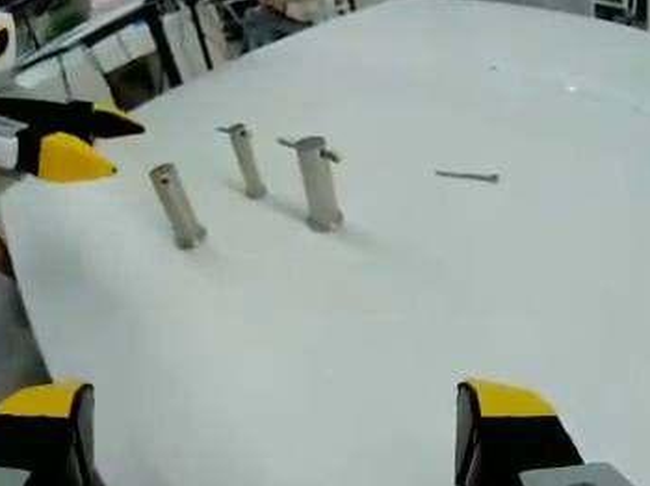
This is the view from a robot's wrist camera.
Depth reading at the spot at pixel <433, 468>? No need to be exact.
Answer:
149 mm
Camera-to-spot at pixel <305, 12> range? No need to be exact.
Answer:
1972 mm
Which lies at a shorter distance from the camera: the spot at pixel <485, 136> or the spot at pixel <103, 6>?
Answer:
The spot at pixel <485, 136>
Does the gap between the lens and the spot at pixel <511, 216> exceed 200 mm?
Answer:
Yes
